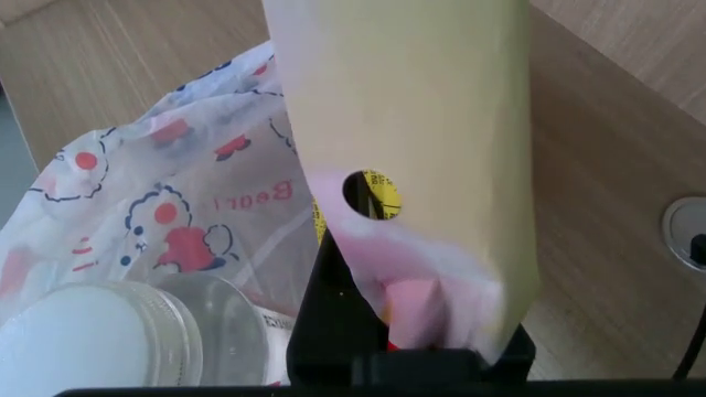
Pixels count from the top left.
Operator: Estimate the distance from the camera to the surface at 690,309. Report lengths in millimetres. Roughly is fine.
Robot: 214 mm
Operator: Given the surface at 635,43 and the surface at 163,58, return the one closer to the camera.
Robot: the surface at 635,43
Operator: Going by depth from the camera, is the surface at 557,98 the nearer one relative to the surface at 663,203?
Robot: no
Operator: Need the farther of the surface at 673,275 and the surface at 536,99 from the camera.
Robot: the surface at 536,99
